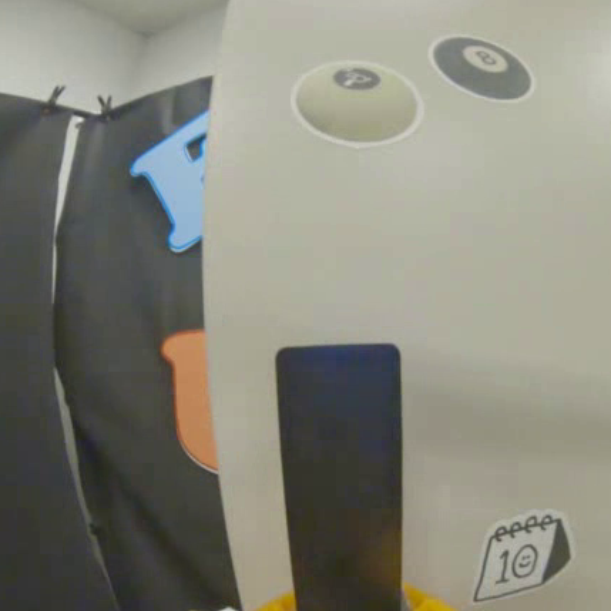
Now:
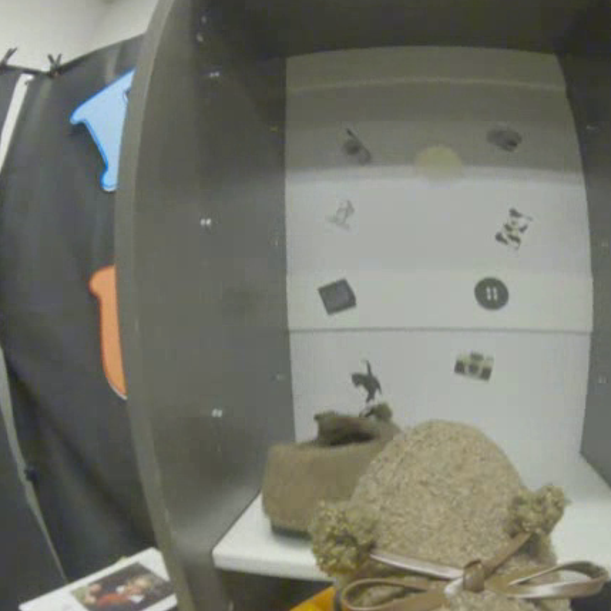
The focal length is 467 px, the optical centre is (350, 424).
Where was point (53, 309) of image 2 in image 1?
[122, 372]
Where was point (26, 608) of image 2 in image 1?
out of view
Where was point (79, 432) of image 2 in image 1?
[150, 493]
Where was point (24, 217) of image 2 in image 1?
[88, 274]
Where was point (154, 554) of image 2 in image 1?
out of view
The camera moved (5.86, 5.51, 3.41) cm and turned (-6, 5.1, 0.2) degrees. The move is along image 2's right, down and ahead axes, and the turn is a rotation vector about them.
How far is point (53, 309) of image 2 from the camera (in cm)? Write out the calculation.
Match in image 1: (122, 372)
Lens distortion: too large to triangulate
Depth ≈ 79.2 cm
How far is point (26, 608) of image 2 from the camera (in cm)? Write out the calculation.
Match in image 1: out of view, so can't triangulate
Depth ≈ 47.6 cm
